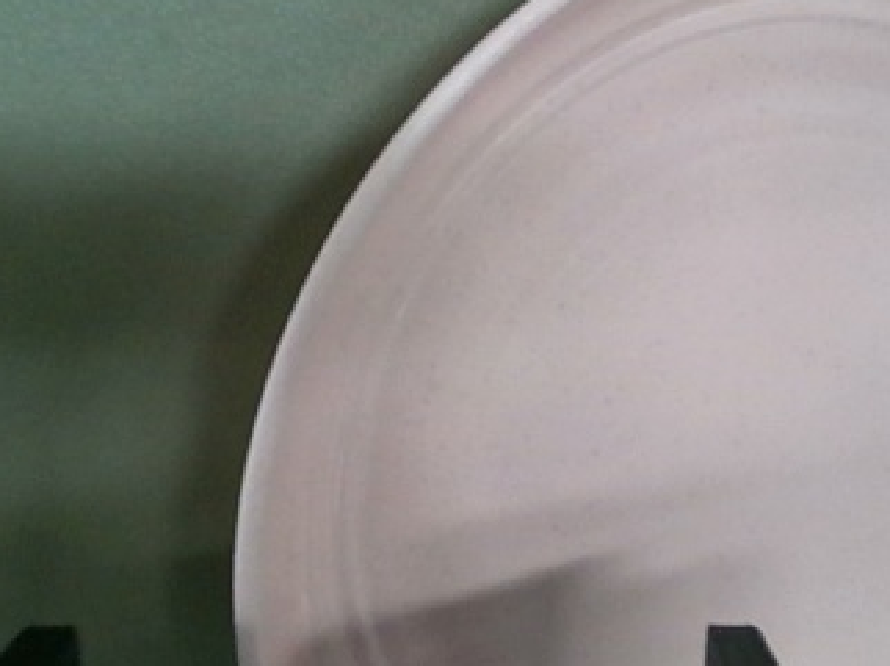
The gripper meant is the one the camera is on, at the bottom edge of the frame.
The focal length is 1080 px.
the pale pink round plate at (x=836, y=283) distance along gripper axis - 2.7 centimeters
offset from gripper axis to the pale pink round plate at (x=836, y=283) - right: 7.6 centimeters and up: 5.4 centimeters
